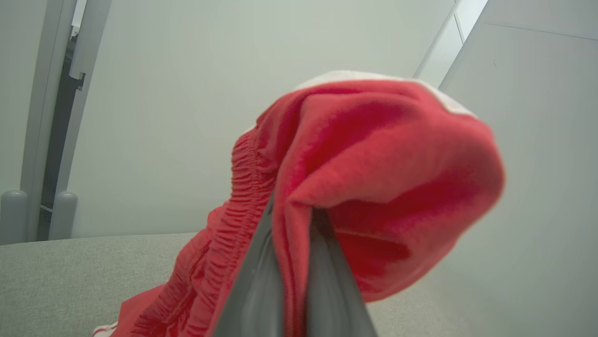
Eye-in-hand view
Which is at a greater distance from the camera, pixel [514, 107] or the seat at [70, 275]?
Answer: Pixel [514, 107].
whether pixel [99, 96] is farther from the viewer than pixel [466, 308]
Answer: No.
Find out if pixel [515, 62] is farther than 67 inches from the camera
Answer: No.
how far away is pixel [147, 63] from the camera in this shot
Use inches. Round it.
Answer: Approx. 17 inches.
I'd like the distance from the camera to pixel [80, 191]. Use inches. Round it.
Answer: Approx. 19 inches.
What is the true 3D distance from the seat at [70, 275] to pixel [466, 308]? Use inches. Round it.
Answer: Approx. 28 inches.
